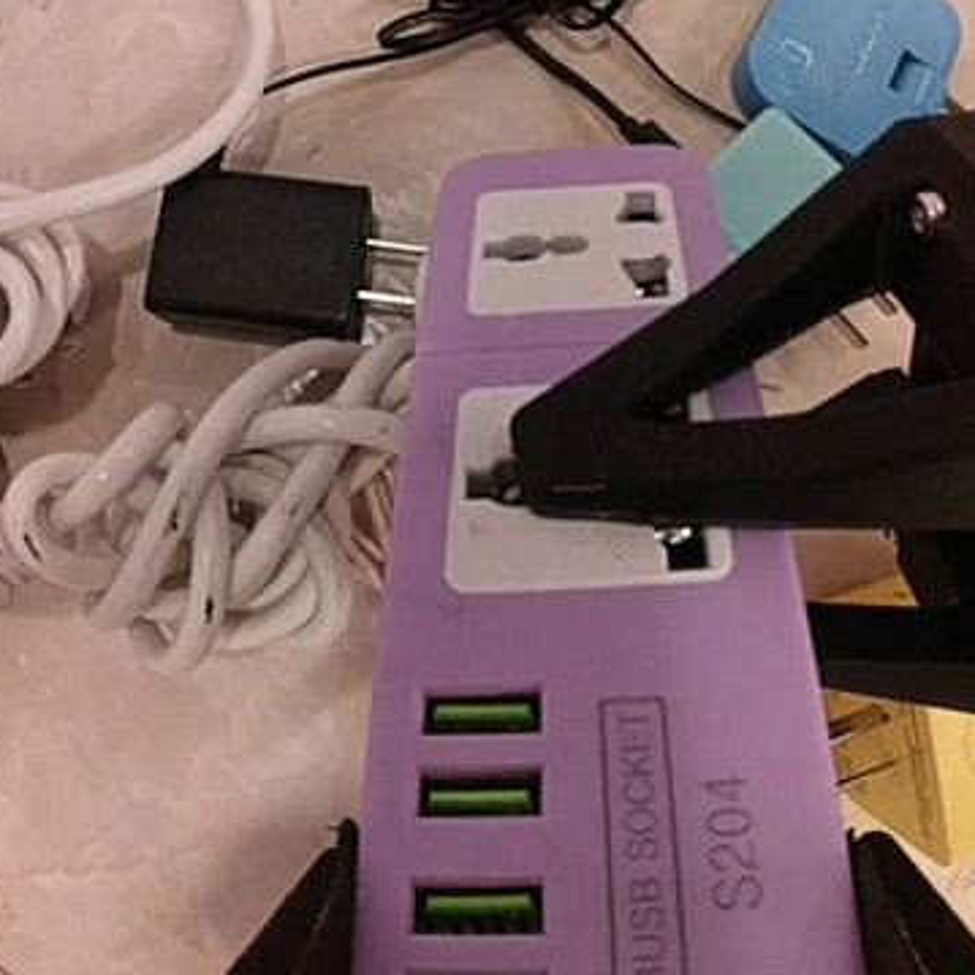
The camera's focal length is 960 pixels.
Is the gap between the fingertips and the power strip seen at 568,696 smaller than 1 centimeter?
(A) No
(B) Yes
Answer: (A) No
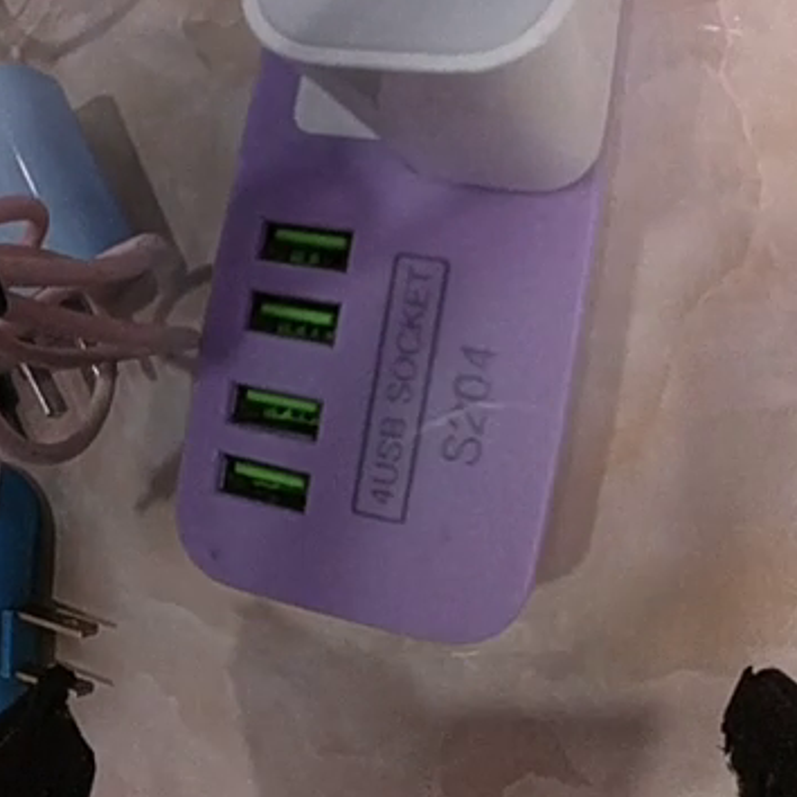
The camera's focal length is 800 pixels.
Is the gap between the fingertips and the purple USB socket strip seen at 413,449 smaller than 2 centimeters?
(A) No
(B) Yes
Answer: (A) No
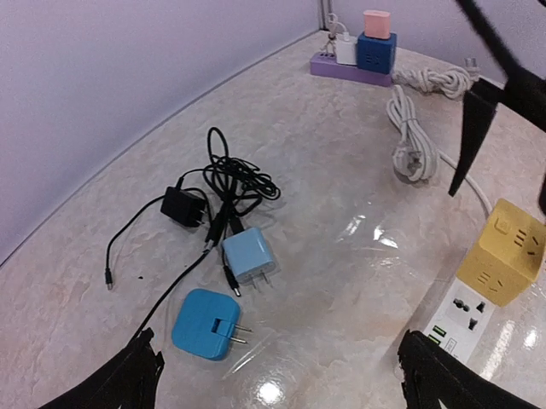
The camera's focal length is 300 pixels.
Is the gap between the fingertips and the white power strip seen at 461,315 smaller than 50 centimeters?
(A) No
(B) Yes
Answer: (B) Yes
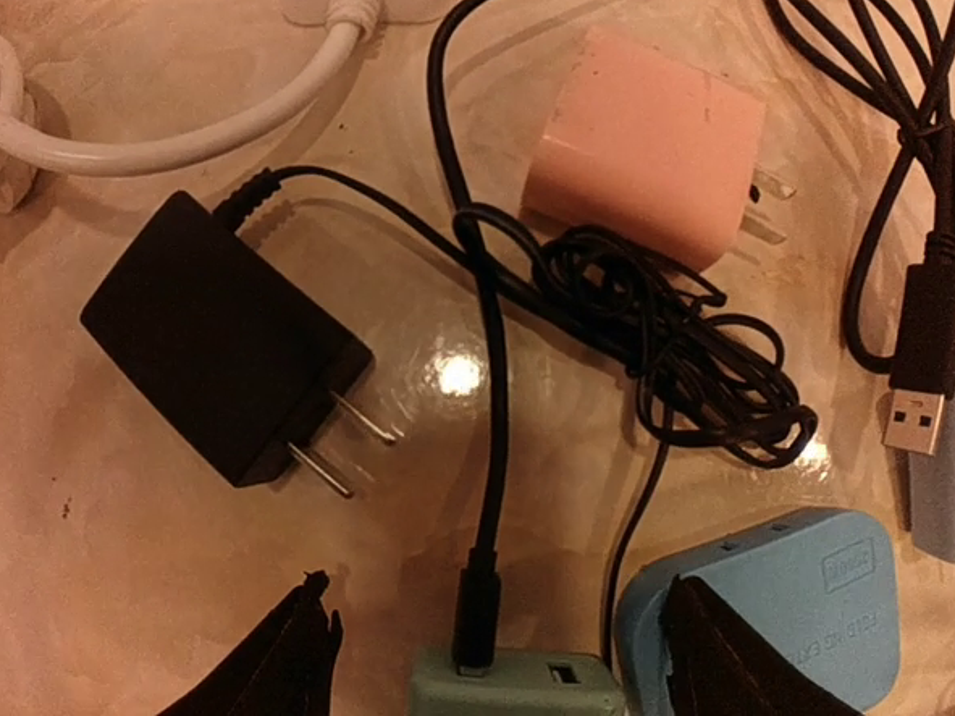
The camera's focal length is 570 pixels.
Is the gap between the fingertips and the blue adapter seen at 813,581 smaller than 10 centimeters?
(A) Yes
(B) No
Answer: (A) Yes
